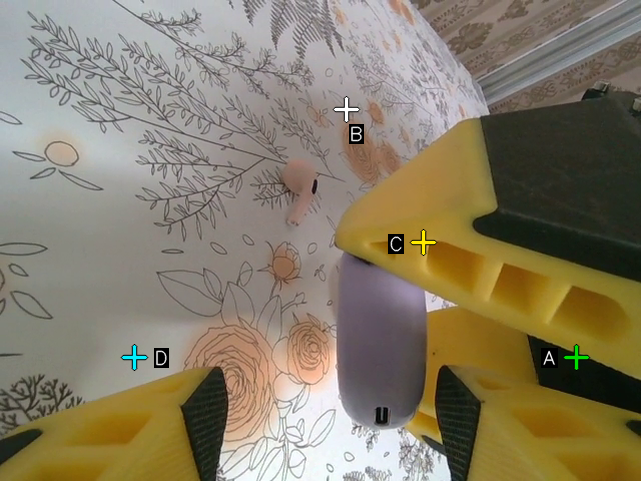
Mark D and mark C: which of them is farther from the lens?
I'd go with mark D.
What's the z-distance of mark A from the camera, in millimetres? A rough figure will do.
Mark A sits about 118 mm away.
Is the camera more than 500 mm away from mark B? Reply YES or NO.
NO.
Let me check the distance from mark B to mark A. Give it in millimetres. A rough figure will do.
About 198 mm apart.
